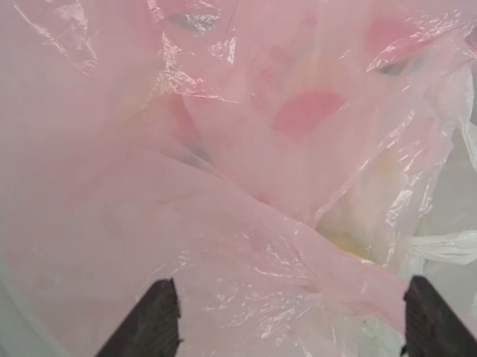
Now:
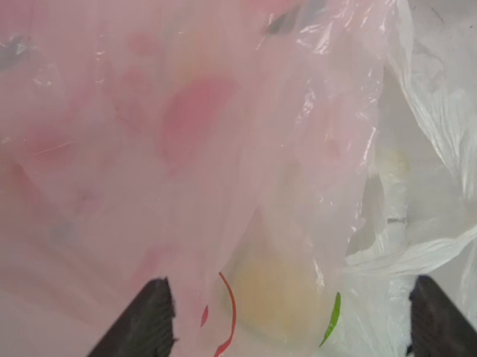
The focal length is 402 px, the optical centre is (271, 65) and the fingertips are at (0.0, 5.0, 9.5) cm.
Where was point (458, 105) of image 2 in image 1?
out of view
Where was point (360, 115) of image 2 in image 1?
[443, 134]
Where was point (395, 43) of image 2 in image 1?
[463, 103]
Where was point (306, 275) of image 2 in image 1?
[379, 242]
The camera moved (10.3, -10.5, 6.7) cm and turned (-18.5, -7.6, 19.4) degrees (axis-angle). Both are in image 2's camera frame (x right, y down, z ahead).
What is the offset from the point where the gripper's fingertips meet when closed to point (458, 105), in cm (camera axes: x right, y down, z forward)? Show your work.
In image 1: out of view, so can't triangulate
Depth by eye ≈ 17.1 cm
Right of the camera = (x − centre x) × depth / focal length = (458 − 271) × 17.1 / 402 = 8.0 cm
Down from the camera = (y − centre y) × depth / focal length = (105 − 65) × 17.1 / 402 = 1.7 cm
Offset = (right, down, depth) − fingertips = (8.0, 1.7, 17.1) − (0.0, 5.0, 9.5) = (8.0, -3.3, 7.6) cm
Between the fingers? no
